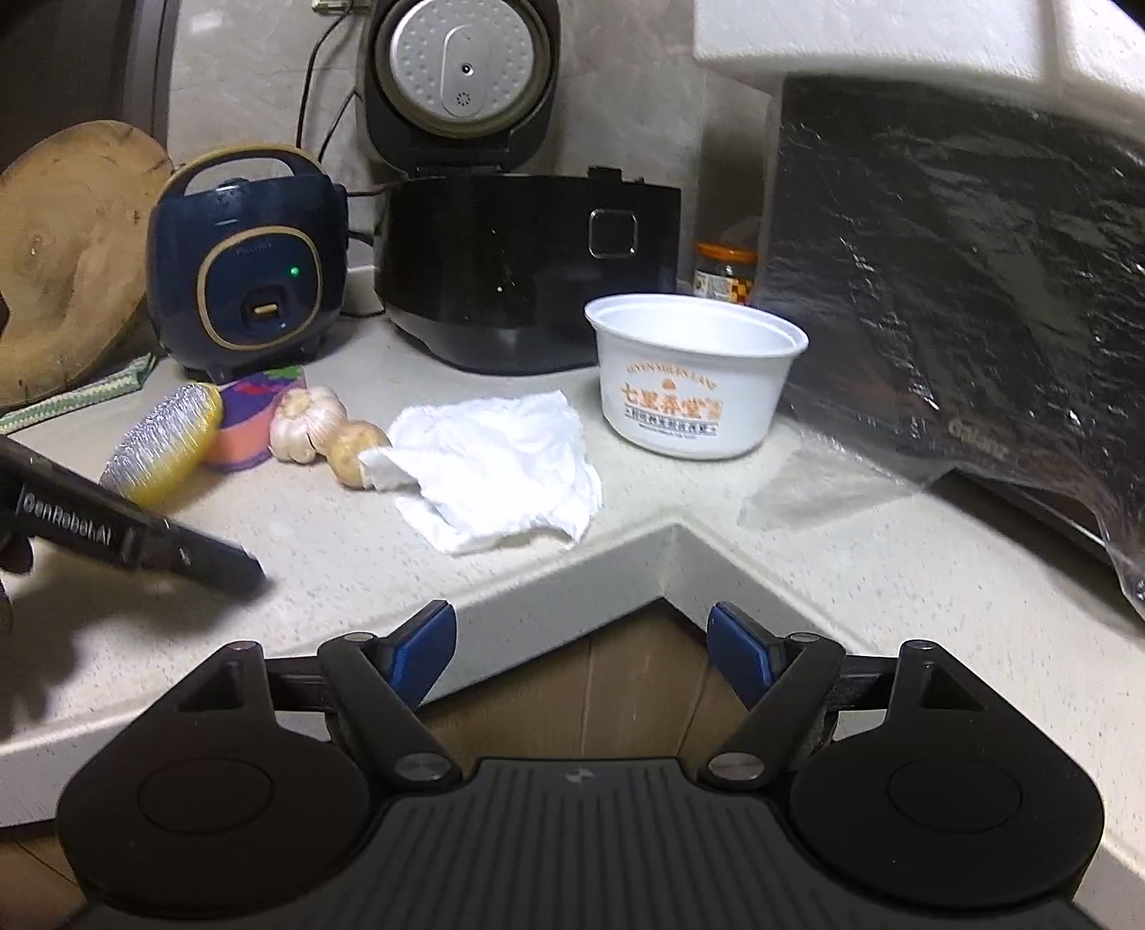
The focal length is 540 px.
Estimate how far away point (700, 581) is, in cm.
26.2
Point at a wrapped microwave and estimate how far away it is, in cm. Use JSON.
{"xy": [967, 287], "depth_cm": 23.6}
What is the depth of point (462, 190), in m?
0.367
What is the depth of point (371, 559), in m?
0.231
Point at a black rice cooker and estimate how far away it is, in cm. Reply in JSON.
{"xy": [523, 265], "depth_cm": 38.6}
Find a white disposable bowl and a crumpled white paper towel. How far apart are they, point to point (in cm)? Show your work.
White disposable bowl: pixel (691, 383), depth ≈ 29.0 cm
Crumpled white paper towel: pixel (502, 469), depth ≈ 26.7 cm
Offset in the image plane ≈ 11.2 cm
Depth offset = 29.0 - 26.7 = 2.3 cm
Total distance = √(offset in the image plane² + depth offset²) = √(11.2² + 2.3²) = 11.4 cm
